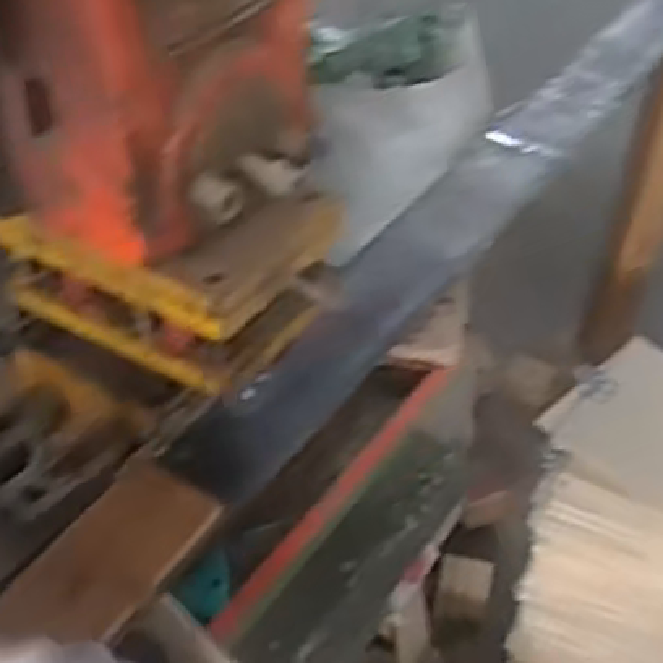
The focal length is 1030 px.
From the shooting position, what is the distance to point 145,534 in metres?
0.771

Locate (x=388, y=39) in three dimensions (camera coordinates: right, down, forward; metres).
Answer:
(0.103, -0.517, 1.884)

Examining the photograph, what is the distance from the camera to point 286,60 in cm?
76.3

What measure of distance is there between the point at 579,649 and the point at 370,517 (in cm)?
77.6

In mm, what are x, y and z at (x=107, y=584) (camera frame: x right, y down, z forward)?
(-160, 181, 731)

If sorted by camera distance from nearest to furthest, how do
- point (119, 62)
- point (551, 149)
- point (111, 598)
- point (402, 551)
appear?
point (119, 62) → point (111, 598) → point (402, 551) → point (551, 149)

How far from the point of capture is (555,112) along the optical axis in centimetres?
130.7

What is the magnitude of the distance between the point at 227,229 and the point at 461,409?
4.477 feet

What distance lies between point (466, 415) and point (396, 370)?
1068 mm

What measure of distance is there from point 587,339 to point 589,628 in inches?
30.73

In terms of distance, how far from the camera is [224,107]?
2.364 ft

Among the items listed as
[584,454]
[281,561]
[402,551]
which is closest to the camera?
[281,561]

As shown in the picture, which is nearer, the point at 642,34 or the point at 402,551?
the point at 402,551

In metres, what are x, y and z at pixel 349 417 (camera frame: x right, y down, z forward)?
(0.016, 0.078, 0.933)

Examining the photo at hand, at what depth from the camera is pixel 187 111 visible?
690 millimetres

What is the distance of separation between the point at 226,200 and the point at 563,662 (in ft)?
3.899

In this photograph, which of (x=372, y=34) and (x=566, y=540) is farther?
(x=372, y=34)

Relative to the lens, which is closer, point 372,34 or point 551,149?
point 551,149

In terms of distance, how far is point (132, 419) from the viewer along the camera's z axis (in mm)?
867

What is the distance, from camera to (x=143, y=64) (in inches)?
25.40

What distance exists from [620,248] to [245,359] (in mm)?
1419

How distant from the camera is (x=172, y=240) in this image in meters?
0.710

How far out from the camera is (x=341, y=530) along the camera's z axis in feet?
3.134
